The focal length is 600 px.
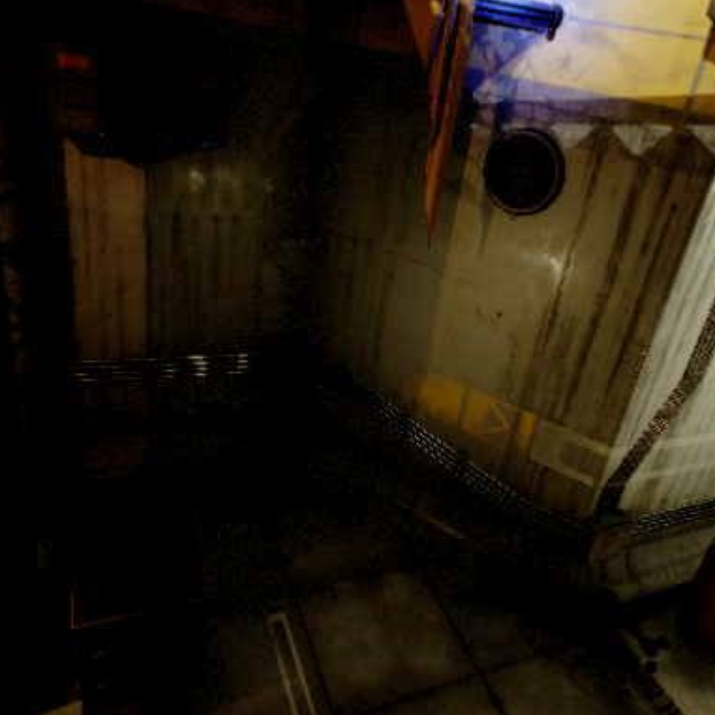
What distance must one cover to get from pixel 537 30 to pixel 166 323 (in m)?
5.19

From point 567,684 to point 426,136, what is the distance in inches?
229

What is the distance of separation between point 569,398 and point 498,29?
12.3 feet

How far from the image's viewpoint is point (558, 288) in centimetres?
593

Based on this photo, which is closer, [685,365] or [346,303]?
[685,365]

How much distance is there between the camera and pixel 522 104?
5.58 meters

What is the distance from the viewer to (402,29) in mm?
6054

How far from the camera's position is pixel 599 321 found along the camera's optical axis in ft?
19.0

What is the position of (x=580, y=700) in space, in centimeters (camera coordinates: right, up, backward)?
(222, -338, -578)

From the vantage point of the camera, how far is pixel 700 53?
4.61m

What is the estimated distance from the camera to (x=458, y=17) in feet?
15.9

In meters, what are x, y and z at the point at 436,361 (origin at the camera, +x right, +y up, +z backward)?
(0.96, -0.04, -7.06)

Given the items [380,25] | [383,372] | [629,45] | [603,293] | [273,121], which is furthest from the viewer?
[383,372]

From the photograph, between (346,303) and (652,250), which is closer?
(652,250)

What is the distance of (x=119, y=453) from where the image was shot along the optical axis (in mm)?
8084

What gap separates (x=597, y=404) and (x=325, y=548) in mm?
3579

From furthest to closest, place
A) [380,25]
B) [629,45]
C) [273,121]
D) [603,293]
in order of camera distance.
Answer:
[273,121]
[380,25]
[603,293]
[629,45]

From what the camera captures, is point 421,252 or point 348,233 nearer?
point 421,252

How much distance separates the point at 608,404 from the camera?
5985 millimetres

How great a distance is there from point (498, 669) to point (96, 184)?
254 inches

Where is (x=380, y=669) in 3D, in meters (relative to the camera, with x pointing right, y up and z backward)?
(0.25, -3.02, -5.93)

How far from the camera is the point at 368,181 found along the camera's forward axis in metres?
6.84

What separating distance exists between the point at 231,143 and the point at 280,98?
2.41ft
